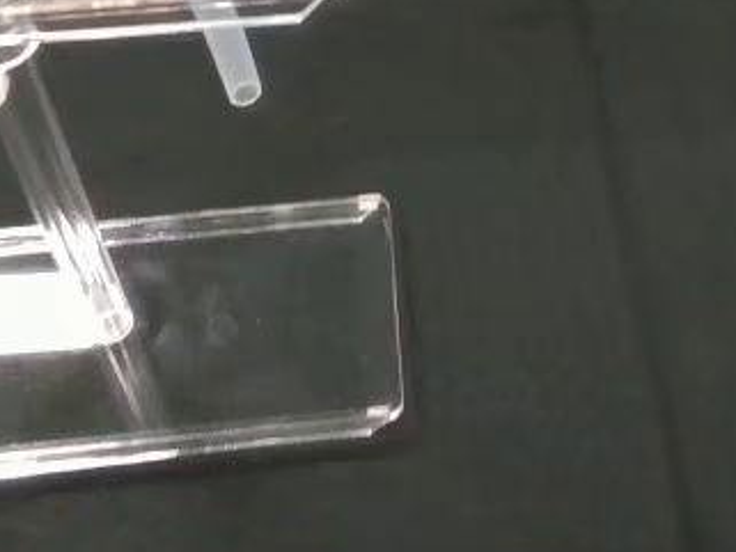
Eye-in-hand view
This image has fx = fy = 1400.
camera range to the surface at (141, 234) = 52.3 centimeters
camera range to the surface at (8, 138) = 40.6 centimeters
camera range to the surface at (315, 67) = 57.0 centimeters
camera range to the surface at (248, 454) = 46.5 centimeters
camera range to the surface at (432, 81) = 56.0 centimeters
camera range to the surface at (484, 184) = 52.5 centimeters
